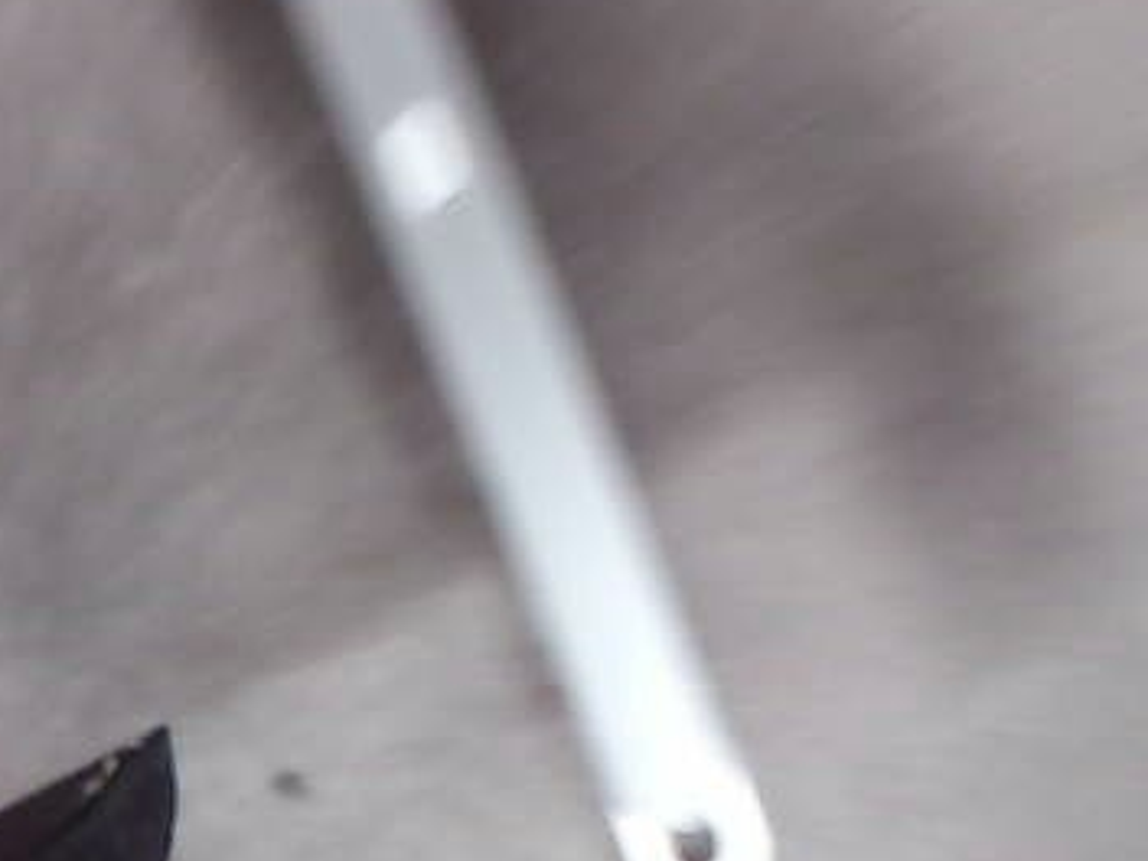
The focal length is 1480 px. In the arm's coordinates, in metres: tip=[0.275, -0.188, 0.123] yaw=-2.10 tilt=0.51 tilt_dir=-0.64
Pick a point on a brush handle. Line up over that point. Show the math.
Brush handle: at (637, 702)
Where the gripper would land: (639, 740)
Error right in the picture ≈ 0.000 m
Error up in the picture ≈ 0.006 m
Picture right, in the arm's axes = (cos(yaw), sin(yaw)) = (cos(-2.10), sin(-2.10)) = (-0.505, -0.863)
Picture up, in the arm's axes = (-sin(yaw), cos(yaw)) = (0.863, -0.505)
Move = error right × picture right + error up × picture up = 0.000 × (-0.505, -0.863) + 0.006 × (0.863, -0.505) = (0.005, -0.003) m
Goal = tip + move = (0.275, -0.188) + (0.005, -0.003) = (0.280, -0.191) m
Distance to move = √(0.005² + (-0.003)²) = 0.006 m
Lined up before the move (within 0.02 m)? 0.006 < 0.02, so yes
